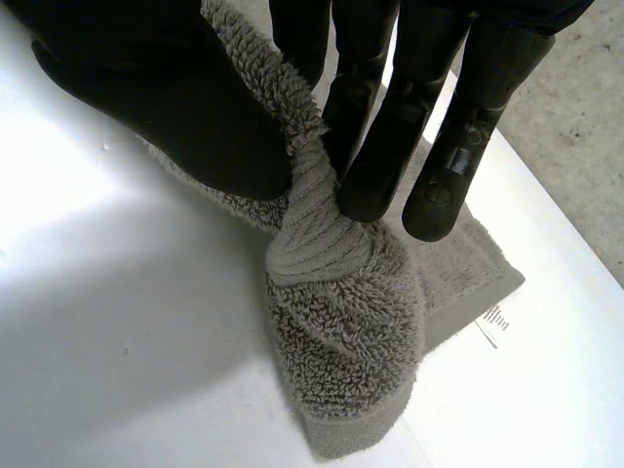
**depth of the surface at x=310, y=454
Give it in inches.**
6 in

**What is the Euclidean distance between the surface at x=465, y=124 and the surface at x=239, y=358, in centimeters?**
11 cm

